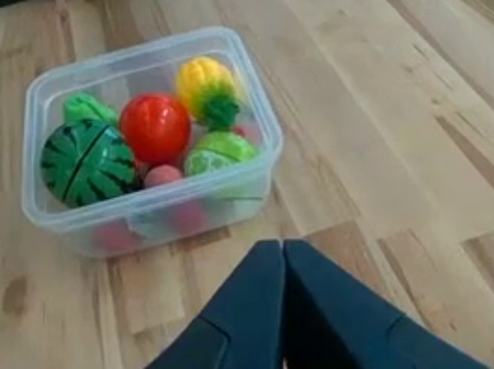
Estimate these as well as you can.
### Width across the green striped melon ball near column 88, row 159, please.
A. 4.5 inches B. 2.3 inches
B.

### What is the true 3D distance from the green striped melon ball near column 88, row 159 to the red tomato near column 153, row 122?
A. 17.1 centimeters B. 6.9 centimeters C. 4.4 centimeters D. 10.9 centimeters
B.

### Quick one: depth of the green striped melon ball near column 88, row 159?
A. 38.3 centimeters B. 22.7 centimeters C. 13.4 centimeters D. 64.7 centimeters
A.

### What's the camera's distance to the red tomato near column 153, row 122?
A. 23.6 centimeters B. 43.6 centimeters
B.

